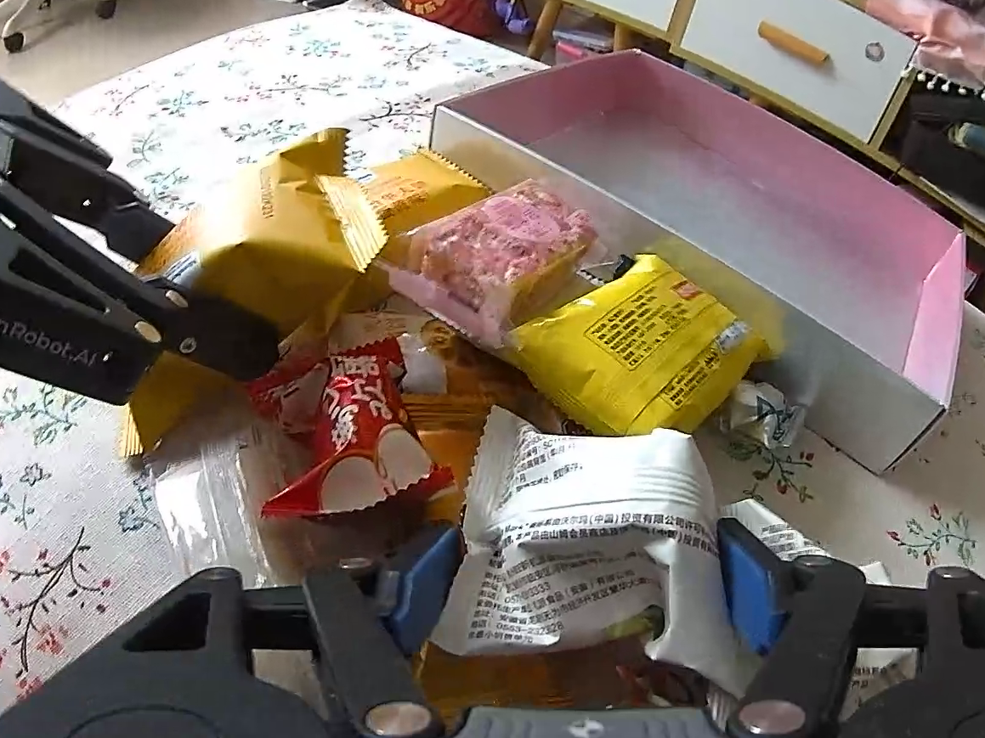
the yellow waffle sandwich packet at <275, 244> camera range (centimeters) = 15.1
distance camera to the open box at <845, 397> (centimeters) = 22.9
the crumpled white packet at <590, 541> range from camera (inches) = 4.6
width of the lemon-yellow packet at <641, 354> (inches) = 2.1
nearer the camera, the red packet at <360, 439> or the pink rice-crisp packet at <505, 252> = red packet
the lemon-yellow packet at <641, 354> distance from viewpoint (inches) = 7.3
